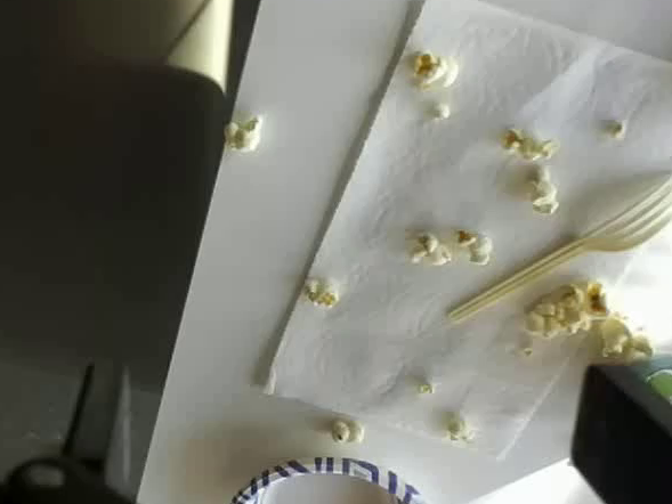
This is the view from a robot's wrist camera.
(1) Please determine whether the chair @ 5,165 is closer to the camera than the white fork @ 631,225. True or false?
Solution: False
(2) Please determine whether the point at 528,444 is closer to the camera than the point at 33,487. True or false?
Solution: False
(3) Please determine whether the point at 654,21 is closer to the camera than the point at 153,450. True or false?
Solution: True
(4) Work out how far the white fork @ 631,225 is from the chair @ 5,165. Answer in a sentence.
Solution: The distance is about 56.0 cm.
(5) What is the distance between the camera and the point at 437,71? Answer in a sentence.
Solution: It's about 46.0 cm away.
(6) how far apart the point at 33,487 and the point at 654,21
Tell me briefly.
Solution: 43.9 cm
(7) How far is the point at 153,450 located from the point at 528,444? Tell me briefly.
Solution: Estimated: 26.7 cm.
